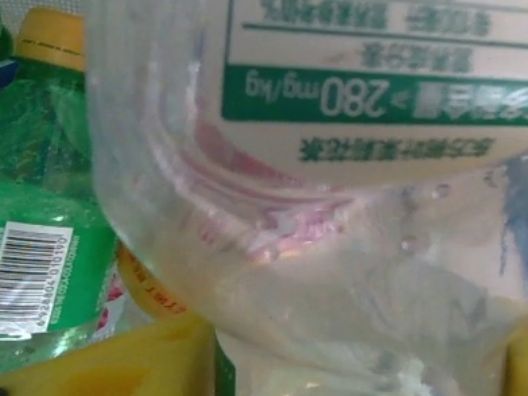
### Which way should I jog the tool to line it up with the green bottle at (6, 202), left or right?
Left!

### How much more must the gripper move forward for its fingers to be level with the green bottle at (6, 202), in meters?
I'd say 0.053 meters.

